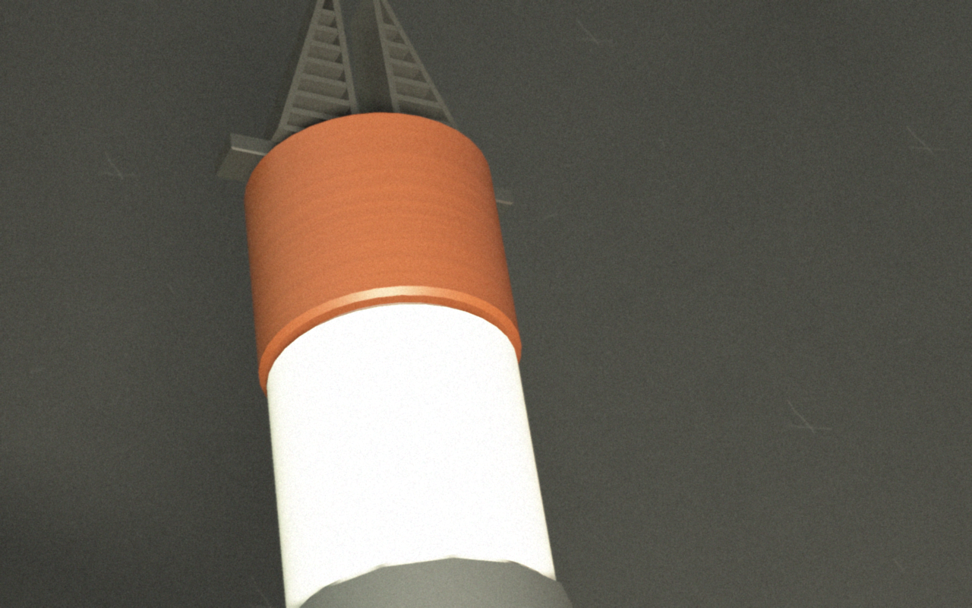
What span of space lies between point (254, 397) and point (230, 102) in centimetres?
33.8

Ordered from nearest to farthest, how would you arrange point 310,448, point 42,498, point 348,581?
point 348,581, point 310,448, point 42,498

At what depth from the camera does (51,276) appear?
178.4 cm

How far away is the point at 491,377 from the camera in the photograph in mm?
511

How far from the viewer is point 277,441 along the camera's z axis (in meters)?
0.515

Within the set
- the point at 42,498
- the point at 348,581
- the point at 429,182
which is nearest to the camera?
the point at 348,581

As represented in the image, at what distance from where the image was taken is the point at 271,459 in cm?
167.2

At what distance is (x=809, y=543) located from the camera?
162.4cm

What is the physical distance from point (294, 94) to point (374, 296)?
85 millimetres

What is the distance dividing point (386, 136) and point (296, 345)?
0.065 m

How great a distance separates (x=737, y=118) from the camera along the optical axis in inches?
74.38

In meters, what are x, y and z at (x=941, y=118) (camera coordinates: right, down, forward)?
(0.430, -0.175, 1.888)

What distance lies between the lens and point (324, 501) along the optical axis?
0.487 meters

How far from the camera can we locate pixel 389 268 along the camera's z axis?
516 millimetres

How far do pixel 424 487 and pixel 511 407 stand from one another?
0.042m

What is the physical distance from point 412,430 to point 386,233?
0.060m

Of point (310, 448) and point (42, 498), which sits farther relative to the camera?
point (42, 498)

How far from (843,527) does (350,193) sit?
3.831ft

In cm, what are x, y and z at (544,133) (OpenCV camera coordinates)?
(5.5, -16.0, 187.9)

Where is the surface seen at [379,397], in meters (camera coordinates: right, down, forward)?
(-0.026, 0.023, 0.496)

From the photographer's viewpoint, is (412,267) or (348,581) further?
(412,267)

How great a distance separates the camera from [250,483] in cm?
165.9
